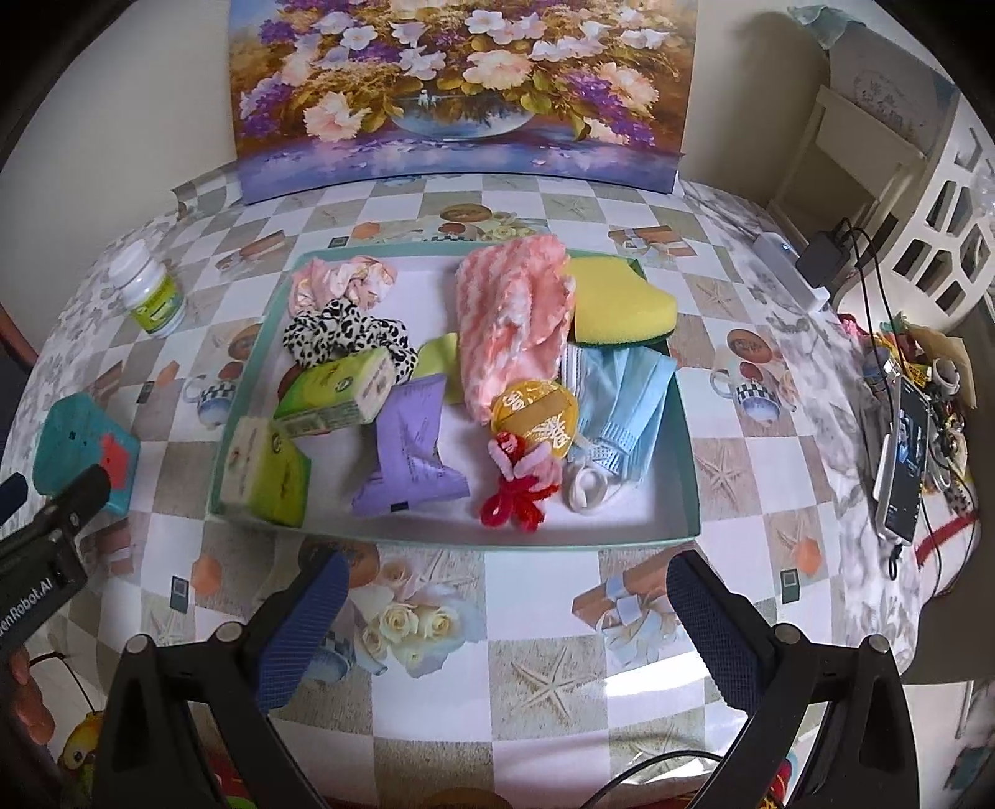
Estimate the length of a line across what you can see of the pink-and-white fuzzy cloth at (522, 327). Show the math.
True size ≈ 7.1 cm
Endpoints: (458, 331), (570, 325)
Apparent size = √((570 − 458)² + (331 − 325)²) = 112 px
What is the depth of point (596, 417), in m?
0.224
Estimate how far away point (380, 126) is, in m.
0.327
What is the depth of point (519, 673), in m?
0.181
